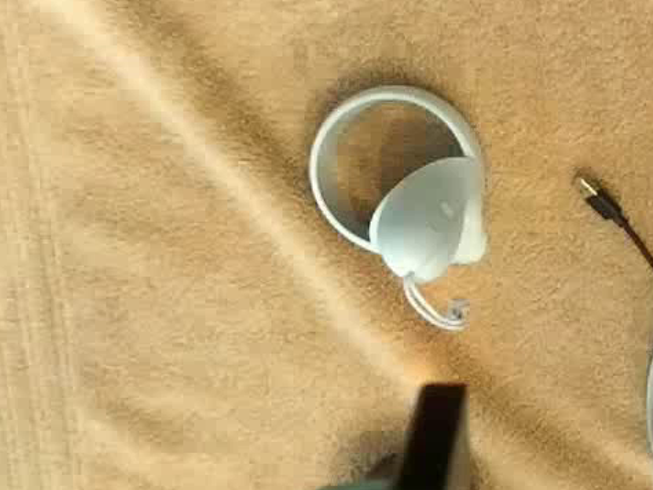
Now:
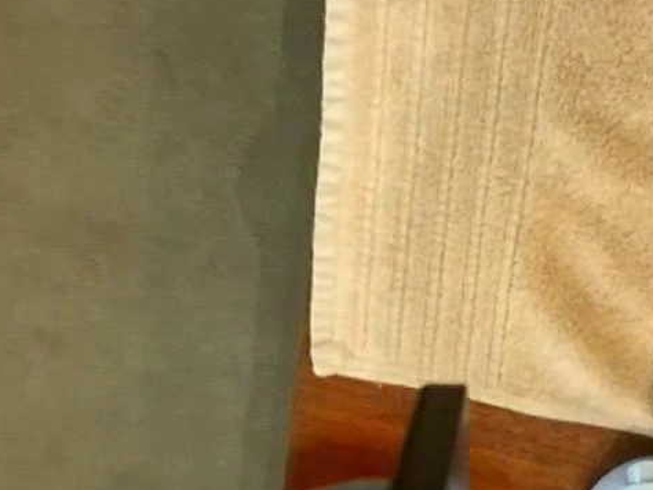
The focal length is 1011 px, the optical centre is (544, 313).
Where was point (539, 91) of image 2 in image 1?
[71, 392]
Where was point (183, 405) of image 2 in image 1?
out of view
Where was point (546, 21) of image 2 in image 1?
[63, 340]
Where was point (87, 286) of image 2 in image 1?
out of view
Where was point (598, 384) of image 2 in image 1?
out of view
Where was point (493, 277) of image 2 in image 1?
out of view
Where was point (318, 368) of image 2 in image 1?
out of view
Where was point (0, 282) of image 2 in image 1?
out of view
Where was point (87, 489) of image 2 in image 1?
out of view
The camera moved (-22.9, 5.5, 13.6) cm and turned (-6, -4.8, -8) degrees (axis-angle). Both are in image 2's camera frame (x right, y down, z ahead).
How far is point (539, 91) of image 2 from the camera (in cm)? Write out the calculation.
Same point in image 1: (71, 392)
Lens distortion: small
With the camera's turn undone = (71, 392) rotated by (6, 4.8, 8) degrees = (171, 227)
Parallax in x = 171 − 539 = -368 px
Pixels from centre = 171 − 544 = -373 px
Depth = (focal length × move right − pixels from centre × move ahead) ÷ parallax = (1011 × (-22.9) − (-373) × 13.6) ÷ (-368) = (-23151.9 − (-5072.8)) ÷ (-368) = -18079.1 ÷ (-368) = 49.1 cm
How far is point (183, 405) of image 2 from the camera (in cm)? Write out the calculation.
Same point in image 1: out of view, so can't triangulate
Depth by eye ≈ 154.0 cm
